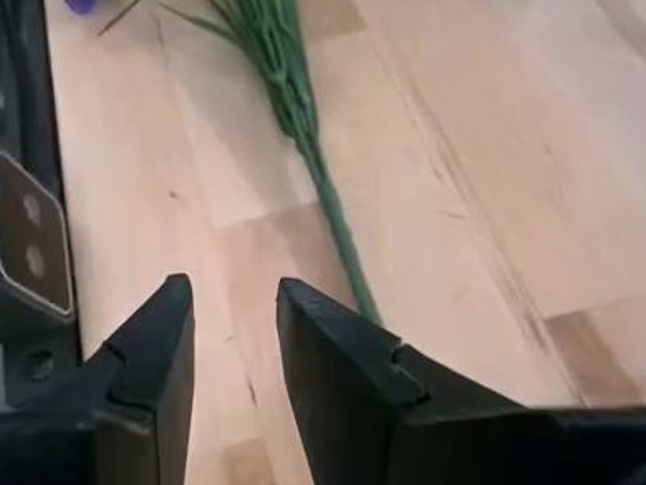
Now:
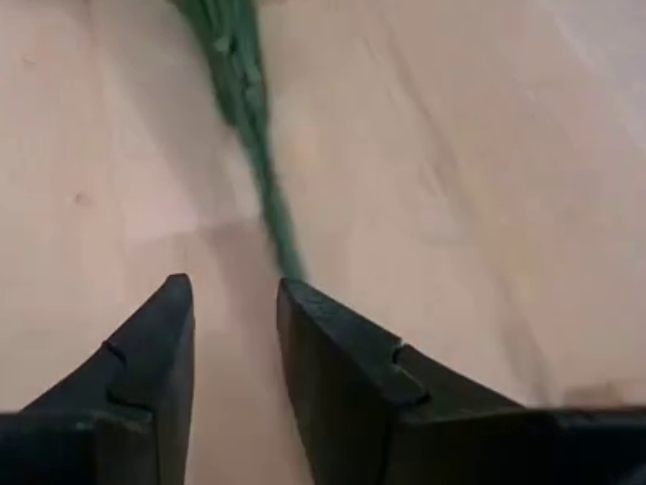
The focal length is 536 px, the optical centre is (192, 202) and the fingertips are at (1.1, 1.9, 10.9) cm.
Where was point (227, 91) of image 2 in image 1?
[286, 112]
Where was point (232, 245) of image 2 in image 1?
[296, 226]
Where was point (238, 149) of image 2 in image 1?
[297, 154]
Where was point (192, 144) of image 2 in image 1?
[258, 150]
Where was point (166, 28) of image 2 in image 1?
[229, 62]
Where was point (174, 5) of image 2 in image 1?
[236, 45]
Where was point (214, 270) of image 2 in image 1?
[283, 246]
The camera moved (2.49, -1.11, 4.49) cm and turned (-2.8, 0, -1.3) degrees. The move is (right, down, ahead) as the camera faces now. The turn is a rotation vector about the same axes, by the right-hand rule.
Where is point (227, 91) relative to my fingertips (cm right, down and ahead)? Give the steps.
Match in image 1: (286, 112)
Lens distortion: small
Corrected for the turn = (286, 112) rotated by (2.8, 0, 1.3) degrees = (289, 87)
Shift in x = 289 - 227 = 62 px
Pixels from centre = 289 - 192 = 97 px
Depth = (focal length * move right - pixels from centre * move ahead) / shift = (536 * 2.49 - 97 * 4.49) / 62 = (1334.64 - 435.53) / 62 = 899.11 / 62 = 14.5 cm
Right of the camera = (x - centre x) * depth / focal length = (227 - 192) * 14.5 / 536 = 0.9 cm
Down from the camera = (y - centre y) * depth / focal length = (91 - 202) * 14.5 / 536 = -3.0 cm
Offset = (right, down, depth) - fingertips = (0.9, -3.0, 14.5) - (1.1, 1.9, 10.9) = (-0.2, -4.9, 3.6) cm
Between the fingers? no
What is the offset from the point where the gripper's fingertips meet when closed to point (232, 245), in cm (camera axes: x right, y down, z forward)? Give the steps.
Match in image 1: (296, 226)
Lens distortion: small
Corrected for the turn = (296, 226) rotated by (2.8, 0, 1.3) degrees = (296, 202)
Shift in x = 296 - 232 = 64 px
Pixels from centre = 296 - 192 = 104 px
Depth = (focal length * move right - pixels from centre * move ahead) / shift = (536 * 2.49 - 104 * 4.49) / 64 = (1334.64 - 466.96) / 64 = 867.68 / 64 = 13.6 cm
Right of the camera = (x - centre x) * depth / focal length = (232 - 192) * 13.6 / 536 = 1.0 cm
Down from the camera = (y - centre y) * depth / focal length = (245 - 202) * 13.6 / 536 = 1.1 cm
Offset = (right, down, depth) - fingertips = (1.0, 1.1, 13.6) - (1.1, 1.9, 10.9) = (-0.1, -0.8, 2.7) cm
Between the fingers? no
